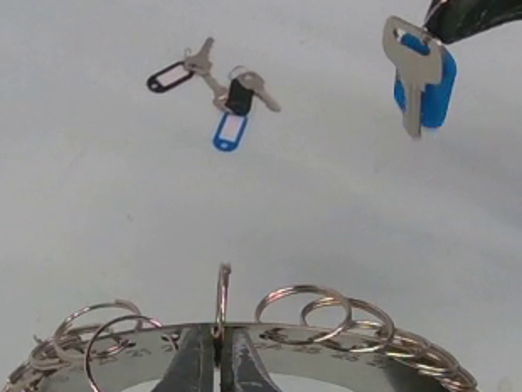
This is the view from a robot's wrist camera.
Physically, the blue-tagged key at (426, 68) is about 3.3 cm in length.
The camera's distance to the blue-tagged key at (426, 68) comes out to 20.9 cm.
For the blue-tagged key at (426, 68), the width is 1.9 cm.
